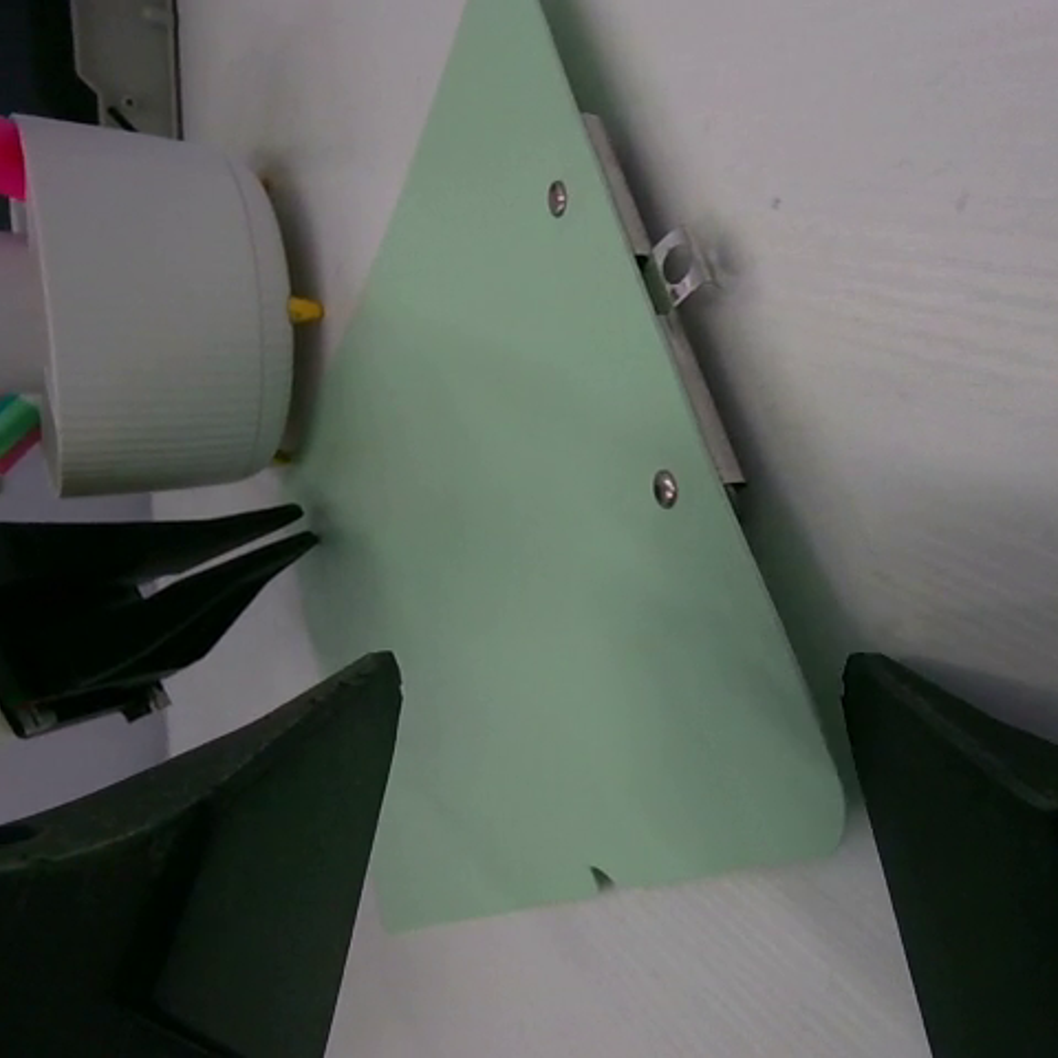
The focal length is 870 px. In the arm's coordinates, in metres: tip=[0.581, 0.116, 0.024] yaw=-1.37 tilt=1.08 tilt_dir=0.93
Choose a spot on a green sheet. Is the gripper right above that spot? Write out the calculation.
Green sheet: pixel (609, 717)
Where the gripper would land: (742, 643)
Gap right in the picture ~ -0.047 m
Gap up in the picture ~ -0.027 m
Picture right, in the arm's axes = (cos(yaw), sin(yaw)) = (cos(-1.37), sin(-1.37)) = (0.199, -0.980)
Picture up, in the arm's axes = (-sin(yaw), cos(yaw)) = (0.980, 0.199)
Move = gap right * picture right + gap up * picture up = -0.047 * (0.199, -0.980) + (-0.027) * (0.980, 0.199) = (-0.036, 0.041) m
New position = tip + move = (0.581, 0.116) + (-0.036, 0.041) = (0.545, 0.157) m
Length of the move = sqrt((-0.036)**2 + 0.041**2) = 0.055 m
Lined up (within 0.02 m)? 0.055 >= 0.02, so no
